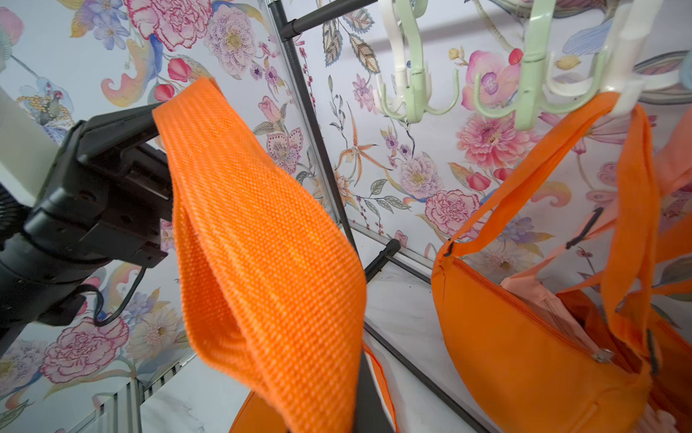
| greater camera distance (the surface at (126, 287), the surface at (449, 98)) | the surface at (126, 287) |
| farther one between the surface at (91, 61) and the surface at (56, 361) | the surface at (56, 361) |
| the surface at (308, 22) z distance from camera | 32cm |
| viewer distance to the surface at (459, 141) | 47cm |
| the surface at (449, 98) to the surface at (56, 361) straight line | 96cm |
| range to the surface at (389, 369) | 51cm |
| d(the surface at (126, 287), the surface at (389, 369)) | 62cm |
